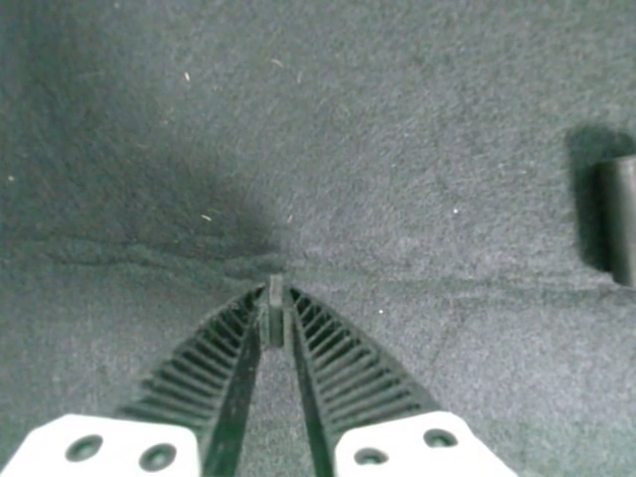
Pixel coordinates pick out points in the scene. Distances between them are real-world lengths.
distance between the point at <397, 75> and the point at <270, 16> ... 3.7 centimetres
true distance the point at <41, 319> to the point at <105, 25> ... 8.7 centimetres
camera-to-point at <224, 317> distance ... 11.0 centimetres
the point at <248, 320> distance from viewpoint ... 11.0 centimetres
